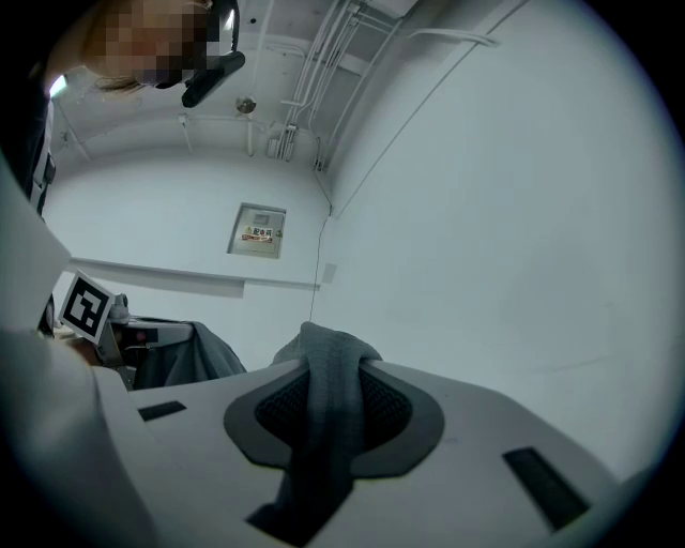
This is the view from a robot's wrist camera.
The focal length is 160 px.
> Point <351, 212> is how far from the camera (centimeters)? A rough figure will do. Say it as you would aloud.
one hundred nineteen centimetres
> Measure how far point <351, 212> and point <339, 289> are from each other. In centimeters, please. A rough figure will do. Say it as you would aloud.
sixty centimetres
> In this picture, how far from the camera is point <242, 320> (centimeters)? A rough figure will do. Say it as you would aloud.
one hundred eleven centimetres
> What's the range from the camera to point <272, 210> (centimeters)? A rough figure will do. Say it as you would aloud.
one hundred forty-one centimetres
